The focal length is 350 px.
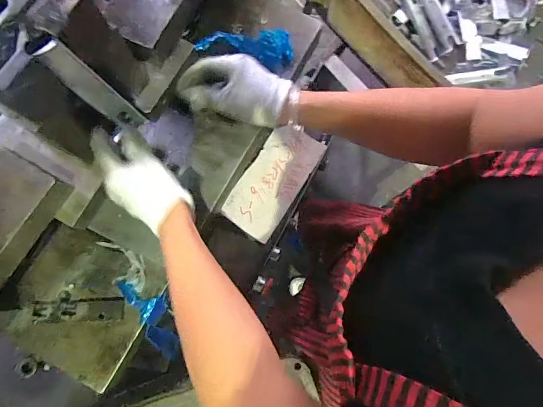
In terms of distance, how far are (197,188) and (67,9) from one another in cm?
25.2

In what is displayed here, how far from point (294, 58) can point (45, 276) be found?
0.467m

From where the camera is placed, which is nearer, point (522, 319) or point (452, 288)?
point (522, 319)

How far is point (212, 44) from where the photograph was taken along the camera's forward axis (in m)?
0.524

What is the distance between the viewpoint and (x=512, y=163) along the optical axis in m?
0.215

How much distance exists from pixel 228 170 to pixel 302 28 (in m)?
0.258

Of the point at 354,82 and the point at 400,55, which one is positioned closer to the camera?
the point at 400,55

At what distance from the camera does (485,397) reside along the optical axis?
14.2cm

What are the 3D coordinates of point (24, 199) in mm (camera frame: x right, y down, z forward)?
(-274, -5, 387)

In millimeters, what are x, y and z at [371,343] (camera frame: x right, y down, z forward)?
(61, 86, 214)

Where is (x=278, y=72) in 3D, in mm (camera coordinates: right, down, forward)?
(11, -199, 527)

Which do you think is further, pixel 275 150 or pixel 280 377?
pixel 275 150

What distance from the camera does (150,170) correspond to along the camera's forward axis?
0.373 m

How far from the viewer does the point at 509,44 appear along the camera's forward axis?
0.705 meters

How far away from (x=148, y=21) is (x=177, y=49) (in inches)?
1.93

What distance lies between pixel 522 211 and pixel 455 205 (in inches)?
1.80

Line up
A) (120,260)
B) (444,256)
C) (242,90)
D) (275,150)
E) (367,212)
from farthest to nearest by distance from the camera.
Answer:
(367,212) > (275,150) > (120,260) > (242,90) > (444,256)

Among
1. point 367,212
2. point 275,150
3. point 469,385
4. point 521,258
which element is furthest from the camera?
point 367,212

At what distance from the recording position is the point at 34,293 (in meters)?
0.458

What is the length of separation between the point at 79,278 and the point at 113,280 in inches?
1.75

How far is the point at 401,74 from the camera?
2.124 feet

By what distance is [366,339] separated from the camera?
0.720 feet

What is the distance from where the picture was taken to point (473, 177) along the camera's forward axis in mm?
237
